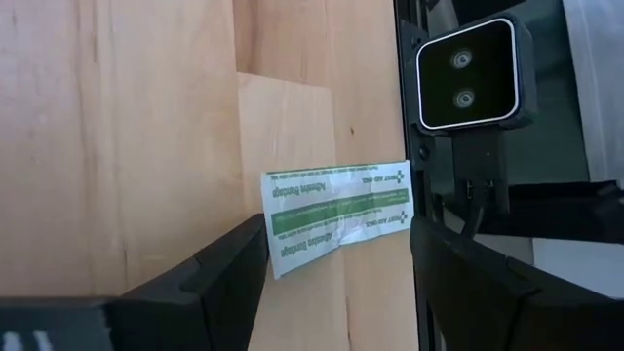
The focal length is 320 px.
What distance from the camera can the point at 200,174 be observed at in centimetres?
9.1

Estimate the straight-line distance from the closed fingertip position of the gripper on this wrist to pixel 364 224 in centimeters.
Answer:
2.9

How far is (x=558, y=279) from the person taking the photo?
2.55 inches

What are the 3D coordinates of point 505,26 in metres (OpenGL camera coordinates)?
(0.078, 0.062, -0.127)

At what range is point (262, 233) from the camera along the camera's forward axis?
3.80 inches

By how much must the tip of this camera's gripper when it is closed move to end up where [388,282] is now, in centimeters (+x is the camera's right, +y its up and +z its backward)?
(2.5, -3.0, -3.8)

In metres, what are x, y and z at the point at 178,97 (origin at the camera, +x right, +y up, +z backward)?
(-0.037, 0.023, -0.087)

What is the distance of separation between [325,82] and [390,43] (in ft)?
0.167

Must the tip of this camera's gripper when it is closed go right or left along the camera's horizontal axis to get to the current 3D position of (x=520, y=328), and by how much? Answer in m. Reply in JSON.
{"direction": "right", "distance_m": 0.029}

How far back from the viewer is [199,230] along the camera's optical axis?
9.0cm

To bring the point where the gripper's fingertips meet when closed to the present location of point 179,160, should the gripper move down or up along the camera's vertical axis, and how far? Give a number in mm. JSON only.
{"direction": "up", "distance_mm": 24}

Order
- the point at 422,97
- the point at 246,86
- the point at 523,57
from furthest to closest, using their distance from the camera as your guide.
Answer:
the point at 422,97
the point at 523,57
the point at 246,86

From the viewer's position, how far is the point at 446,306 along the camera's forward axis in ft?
0.272

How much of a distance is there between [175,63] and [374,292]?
0.119 meters

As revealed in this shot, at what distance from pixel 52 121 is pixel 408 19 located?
15.6cm

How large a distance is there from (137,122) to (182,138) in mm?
12

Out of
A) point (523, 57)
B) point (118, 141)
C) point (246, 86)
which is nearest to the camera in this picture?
point (118, 141)

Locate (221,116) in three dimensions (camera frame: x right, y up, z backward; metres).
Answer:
(-0.028, 0.019, -0.095)

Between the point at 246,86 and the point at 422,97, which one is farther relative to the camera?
the point at 422,97

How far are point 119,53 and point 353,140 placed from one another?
87 mm

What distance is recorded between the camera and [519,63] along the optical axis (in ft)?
0.411

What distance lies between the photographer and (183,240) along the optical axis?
87mm

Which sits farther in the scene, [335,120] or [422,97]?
[422,97]

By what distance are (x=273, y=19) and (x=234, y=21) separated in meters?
0.016

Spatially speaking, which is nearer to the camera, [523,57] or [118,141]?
[118,141]

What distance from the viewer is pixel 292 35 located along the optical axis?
0.113m

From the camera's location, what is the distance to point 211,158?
0.093 meters
